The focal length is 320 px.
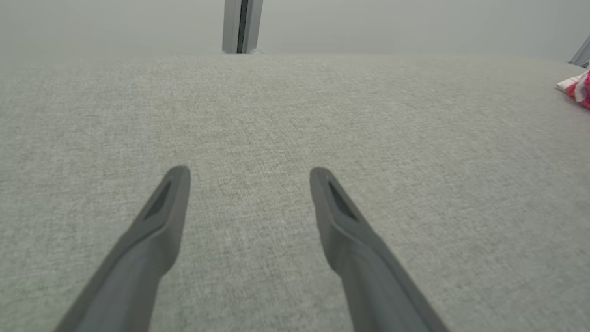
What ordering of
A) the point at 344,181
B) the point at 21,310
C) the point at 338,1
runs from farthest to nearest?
the point at 338,1
the point at 344,181
the point at 21,310

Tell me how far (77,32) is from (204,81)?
1.265 ft

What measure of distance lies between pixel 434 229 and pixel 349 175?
46 millimetres

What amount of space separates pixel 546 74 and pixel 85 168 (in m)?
0.449

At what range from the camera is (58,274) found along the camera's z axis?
0.348 ft

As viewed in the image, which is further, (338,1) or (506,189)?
(338,1)

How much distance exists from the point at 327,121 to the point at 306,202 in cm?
7.5

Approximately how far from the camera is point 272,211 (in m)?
0.145

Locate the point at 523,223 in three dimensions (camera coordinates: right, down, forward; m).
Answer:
(0.114, 0.029, 0.171)

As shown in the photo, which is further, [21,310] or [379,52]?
[379,52]

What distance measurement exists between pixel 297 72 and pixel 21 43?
0.467 m

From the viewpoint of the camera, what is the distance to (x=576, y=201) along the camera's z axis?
0.193m

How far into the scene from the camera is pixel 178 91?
0.699ft

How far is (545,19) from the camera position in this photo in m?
0.857

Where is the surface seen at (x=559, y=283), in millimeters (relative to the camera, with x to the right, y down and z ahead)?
(114, 51, 148)

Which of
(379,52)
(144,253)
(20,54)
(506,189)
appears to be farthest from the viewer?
(379,52)

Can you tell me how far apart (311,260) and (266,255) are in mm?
18

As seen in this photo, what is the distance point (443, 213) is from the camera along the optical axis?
164 millimetres

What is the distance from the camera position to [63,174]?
0.453 feet

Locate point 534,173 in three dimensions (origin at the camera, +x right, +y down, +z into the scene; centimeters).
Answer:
(14.5, 0.4, 20.6)

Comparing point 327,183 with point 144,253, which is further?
point 327,183

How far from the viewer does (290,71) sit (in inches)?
10.52

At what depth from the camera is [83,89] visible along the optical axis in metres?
0.198
